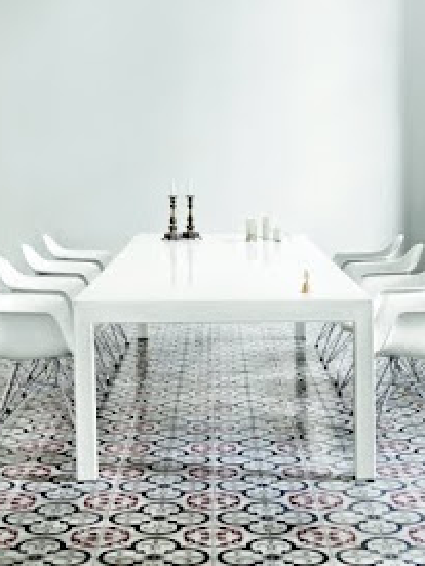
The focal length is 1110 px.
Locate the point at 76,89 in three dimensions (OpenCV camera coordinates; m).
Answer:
(-1.30, -1.85, 10.50)

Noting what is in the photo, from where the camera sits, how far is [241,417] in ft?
20.6

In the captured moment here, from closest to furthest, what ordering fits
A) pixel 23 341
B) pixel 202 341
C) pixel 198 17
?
pixel 23 341
pixel 202 341
pixel 198 17

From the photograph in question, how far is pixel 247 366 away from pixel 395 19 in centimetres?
429

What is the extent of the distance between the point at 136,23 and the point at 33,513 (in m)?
6.67

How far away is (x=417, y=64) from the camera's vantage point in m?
10.4

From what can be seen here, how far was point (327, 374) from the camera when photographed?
7.43 metres

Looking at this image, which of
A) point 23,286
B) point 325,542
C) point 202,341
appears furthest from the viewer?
point 202,341

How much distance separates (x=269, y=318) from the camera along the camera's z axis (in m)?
5.10

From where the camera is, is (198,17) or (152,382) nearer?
(152,382)

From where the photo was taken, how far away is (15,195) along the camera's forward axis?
10.6 meters

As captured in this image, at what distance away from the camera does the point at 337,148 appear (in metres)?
10.5

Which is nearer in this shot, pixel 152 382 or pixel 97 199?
pixel 152 382

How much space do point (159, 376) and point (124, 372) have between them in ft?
0.89

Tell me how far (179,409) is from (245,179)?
177 inches

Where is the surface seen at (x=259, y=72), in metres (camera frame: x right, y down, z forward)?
(0.45, -2.01, 10.44)

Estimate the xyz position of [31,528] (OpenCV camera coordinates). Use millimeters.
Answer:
(-704, 950, 4451)

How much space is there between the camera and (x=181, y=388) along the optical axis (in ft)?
23.1

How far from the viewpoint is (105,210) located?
10618 millimetres

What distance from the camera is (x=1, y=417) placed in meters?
5.82

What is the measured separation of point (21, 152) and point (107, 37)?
137 cm

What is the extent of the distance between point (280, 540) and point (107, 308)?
4.47 ft

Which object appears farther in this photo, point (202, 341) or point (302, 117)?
point (302, 117)
